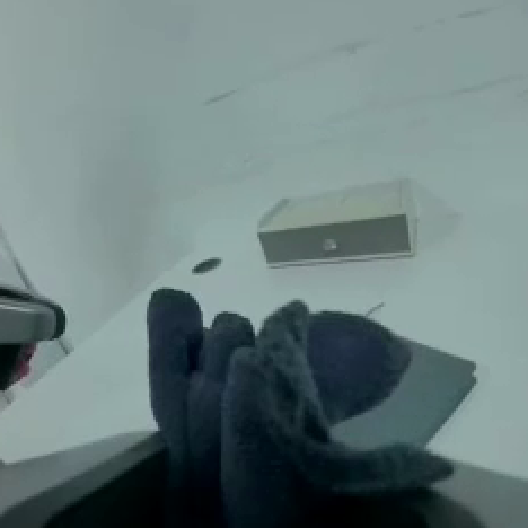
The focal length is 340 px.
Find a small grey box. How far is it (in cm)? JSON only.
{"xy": [359, 220], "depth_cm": 48.0}
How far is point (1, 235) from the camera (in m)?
1.395
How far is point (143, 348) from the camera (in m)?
0.482
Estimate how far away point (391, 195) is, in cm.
51.0
